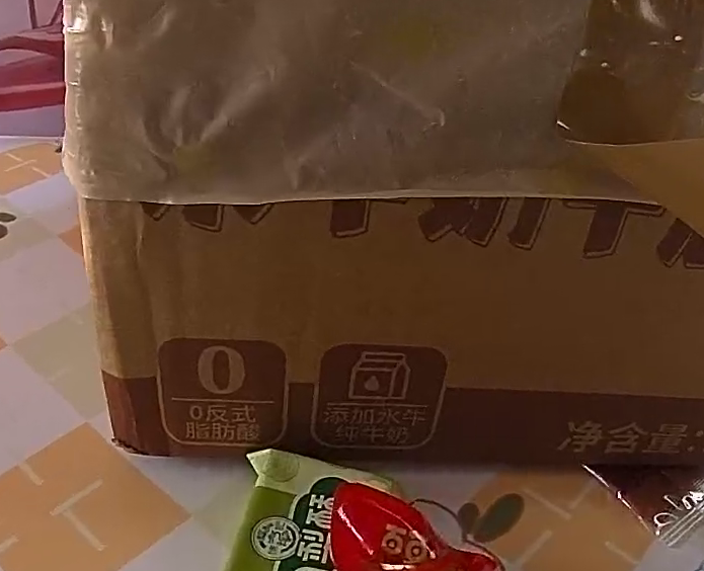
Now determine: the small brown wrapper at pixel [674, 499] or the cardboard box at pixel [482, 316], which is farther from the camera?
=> The small brown wrapper.
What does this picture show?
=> It shows a printed cardboard box on a patterned tablecloth with a few small, colourful wrapped items in front of it.
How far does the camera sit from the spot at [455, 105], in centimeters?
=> Around 16.3 centimeters.
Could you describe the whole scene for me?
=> A brown cardboard box with Chinese printing stands on a patterned tablecloth, with a creased sheet of translucent plastic covering its upper part. In front of it lie a green packet and a shiny red wrapper, with part of a dark brown wrapper at the right. Something red is partly visible in the background at the upper left.
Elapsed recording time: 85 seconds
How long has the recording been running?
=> The recording has been running for 85 seconds.
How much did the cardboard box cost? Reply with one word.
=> Unknown
